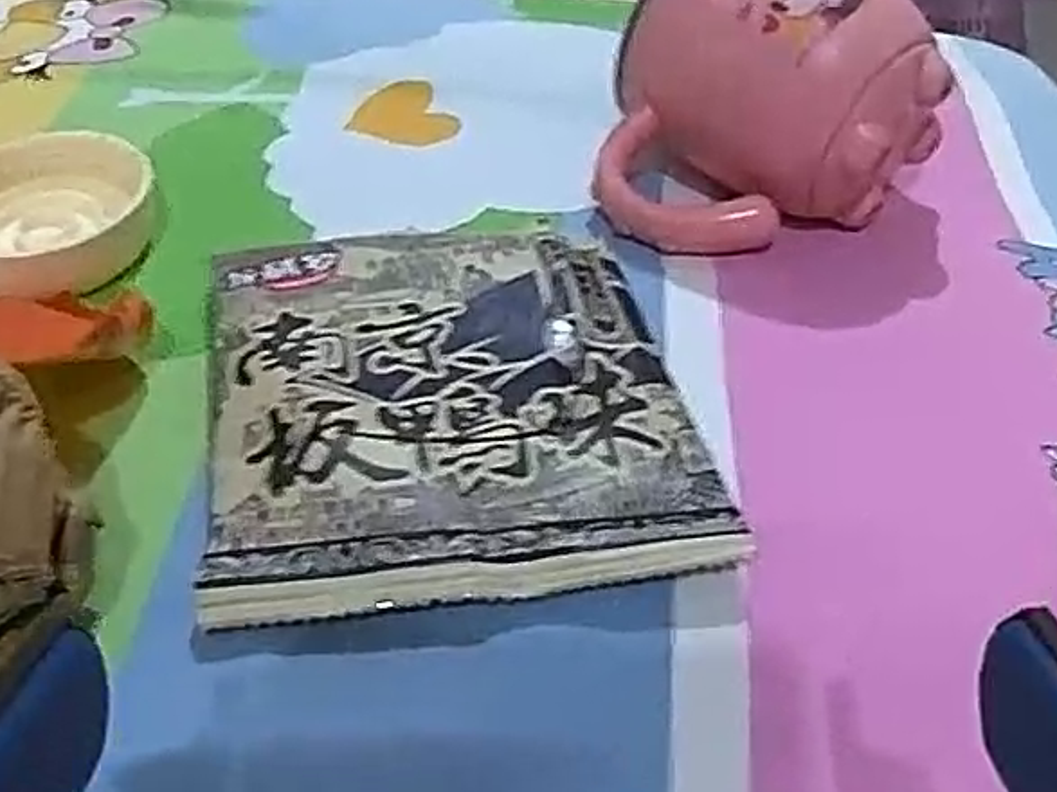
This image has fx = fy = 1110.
**Measuring in pixels up from the bottom edge of the photo, is the printed snack packet at (463,416) at a greater height than the tipped pink mug at (778,92)?**
no

**Were the tipped pink mug at (778,92) swapped with the printed snack packet at (463,416), would the tipped pink mug at (778,92) move toward the left side of the frame?**
yes

**Which vertical line of a 3x3 composition grid lies farther from the tipped pink mug at (778,92): right or left?**
left

